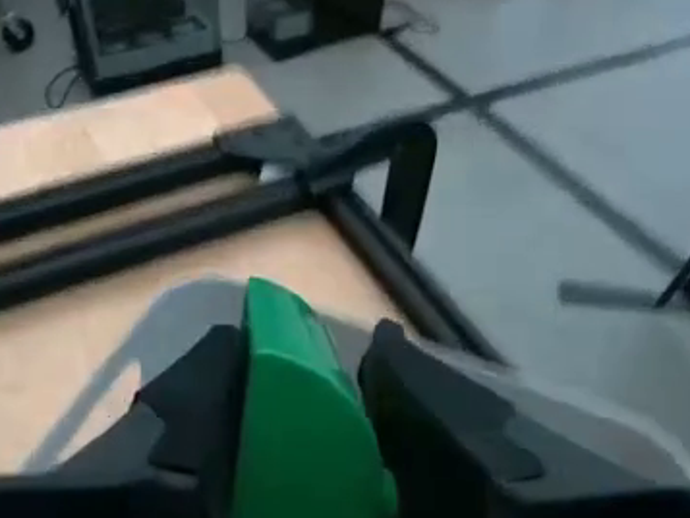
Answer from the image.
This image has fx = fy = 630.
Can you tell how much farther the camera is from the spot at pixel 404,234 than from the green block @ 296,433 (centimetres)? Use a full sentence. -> Behind the green block @ 296,433, at a greater camera distance, sits the spot at pixel 404,234, by 41 centimeters.
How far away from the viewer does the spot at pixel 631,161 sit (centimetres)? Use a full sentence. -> The distance between the lens and the spot at pixel 631,161 is 193 centimeters.
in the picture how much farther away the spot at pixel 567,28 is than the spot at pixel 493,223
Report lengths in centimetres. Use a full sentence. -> Along the optical axis, the spot at pixel 567,28 is offset behind the spot at pixel 493,223 by 79 centimeters.
